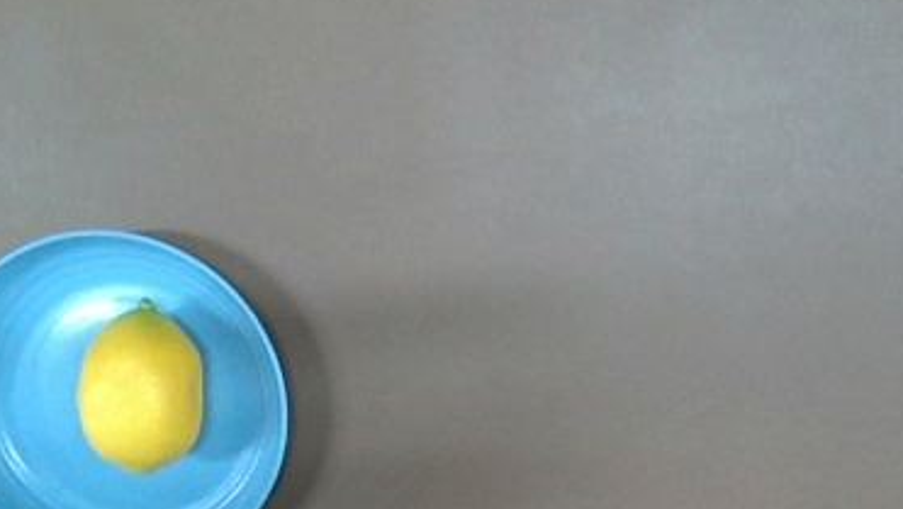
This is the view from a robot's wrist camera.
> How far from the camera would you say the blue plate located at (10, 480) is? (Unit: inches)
21.4 in
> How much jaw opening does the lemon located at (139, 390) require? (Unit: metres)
0.073 m
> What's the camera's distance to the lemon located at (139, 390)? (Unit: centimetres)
48.6 cm
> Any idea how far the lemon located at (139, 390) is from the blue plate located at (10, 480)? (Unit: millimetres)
131 mm
